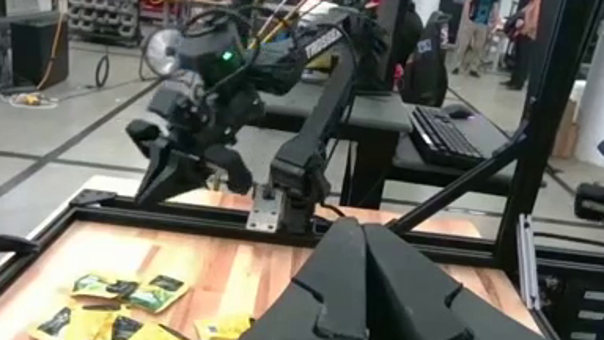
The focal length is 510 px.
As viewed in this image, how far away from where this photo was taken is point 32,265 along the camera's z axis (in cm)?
71.1

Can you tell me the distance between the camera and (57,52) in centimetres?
375.5

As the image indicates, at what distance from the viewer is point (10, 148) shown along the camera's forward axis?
2.75 m

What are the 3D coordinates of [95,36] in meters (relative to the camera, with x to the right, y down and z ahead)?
(-1.942, -1.254, 4.812)

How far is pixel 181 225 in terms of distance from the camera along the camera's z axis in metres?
0.84

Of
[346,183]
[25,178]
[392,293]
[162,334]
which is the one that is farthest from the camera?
[25,178]

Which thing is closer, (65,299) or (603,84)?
(65,299)

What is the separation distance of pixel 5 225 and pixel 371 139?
5.557ft

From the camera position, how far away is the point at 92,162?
2715 mm

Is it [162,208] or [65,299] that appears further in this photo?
[162,208]

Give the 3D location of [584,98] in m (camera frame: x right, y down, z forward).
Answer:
(1.794, -0.455, 3.139)

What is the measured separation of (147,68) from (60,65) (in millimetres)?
686

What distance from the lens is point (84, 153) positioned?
110.69 inches

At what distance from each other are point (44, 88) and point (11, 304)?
11.584 ft

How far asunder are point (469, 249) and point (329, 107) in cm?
33.9

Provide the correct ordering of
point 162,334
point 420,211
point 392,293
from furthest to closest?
point 420,211, point 162,334, point 392,293

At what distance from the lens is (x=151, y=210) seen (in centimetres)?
86.0

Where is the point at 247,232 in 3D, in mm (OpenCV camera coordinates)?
(-87, 101, 838)

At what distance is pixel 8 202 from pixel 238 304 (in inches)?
77.19

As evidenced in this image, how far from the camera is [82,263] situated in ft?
2.39

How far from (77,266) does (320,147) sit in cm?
39.2

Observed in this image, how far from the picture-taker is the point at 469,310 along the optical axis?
0.221 ft

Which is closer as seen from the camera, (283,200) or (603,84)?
(283,200)
